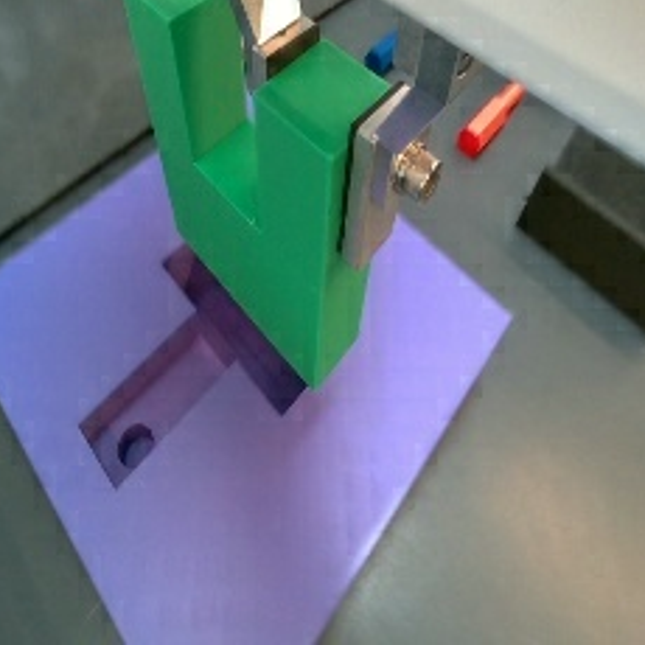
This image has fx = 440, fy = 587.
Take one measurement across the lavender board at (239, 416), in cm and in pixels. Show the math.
Physical size ≈ 24.0 cm
Edge pixels: (0, 268), (393, 512)
Size in pixels = √((393 - 0)² + (512 - 268)²) = 463 px
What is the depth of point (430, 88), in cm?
10.9
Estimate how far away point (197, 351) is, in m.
0.26
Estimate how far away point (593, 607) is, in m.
0.24
